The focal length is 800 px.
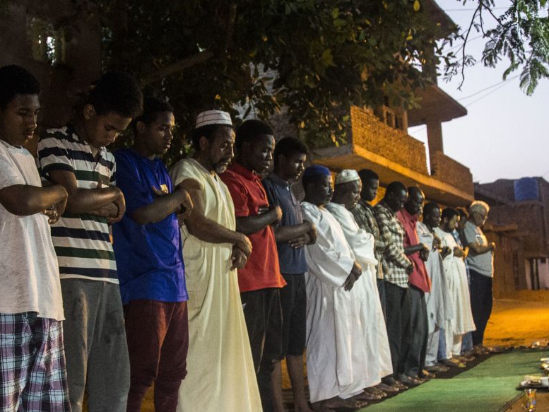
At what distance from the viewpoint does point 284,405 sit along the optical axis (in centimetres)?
550

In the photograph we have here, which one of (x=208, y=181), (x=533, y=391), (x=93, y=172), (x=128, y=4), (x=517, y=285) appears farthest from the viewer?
(x=517, y=285)

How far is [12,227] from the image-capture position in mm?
2914

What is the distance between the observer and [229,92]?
917 cm

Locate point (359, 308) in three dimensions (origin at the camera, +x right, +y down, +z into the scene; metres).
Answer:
(0.70, 0.84, 6.54)

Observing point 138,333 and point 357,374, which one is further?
point 357,374

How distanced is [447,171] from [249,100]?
15.9m

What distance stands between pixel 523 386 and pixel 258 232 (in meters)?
2.88

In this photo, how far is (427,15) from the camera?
9106mm

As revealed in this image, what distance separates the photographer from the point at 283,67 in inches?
331

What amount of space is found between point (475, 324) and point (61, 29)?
735 centimetres

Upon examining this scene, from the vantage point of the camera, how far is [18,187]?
114 inches

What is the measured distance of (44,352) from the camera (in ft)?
9.82

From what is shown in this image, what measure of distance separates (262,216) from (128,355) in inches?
57.0

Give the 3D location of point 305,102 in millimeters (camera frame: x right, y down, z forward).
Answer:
(365, -1220, 9634)

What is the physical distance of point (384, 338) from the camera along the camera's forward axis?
271 inches

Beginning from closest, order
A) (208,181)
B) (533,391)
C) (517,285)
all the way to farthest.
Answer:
(208,181) → (533,391) → (517,285)

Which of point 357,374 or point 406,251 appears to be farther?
point 406,251

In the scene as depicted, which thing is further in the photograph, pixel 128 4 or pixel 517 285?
pixel 517 285

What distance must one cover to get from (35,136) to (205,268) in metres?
8.24

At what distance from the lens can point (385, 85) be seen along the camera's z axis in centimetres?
932

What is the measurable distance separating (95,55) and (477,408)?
29.7 feet

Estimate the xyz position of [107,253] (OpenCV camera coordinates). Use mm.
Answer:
(-753, 213, 3574)
